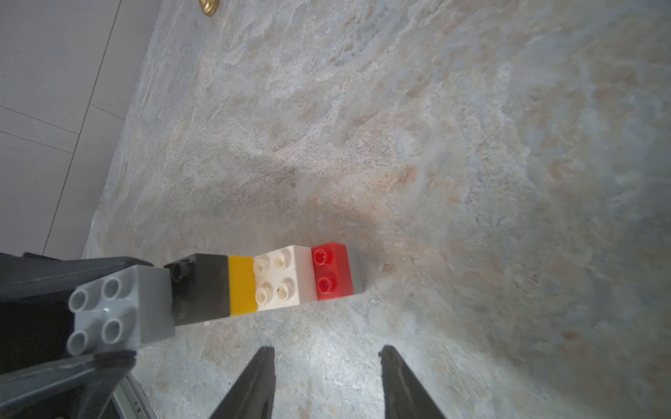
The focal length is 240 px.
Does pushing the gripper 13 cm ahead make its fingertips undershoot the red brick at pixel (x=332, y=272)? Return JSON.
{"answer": false}
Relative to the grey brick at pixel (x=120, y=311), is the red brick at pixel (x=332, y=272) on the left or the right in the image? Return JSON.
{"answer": "right"}
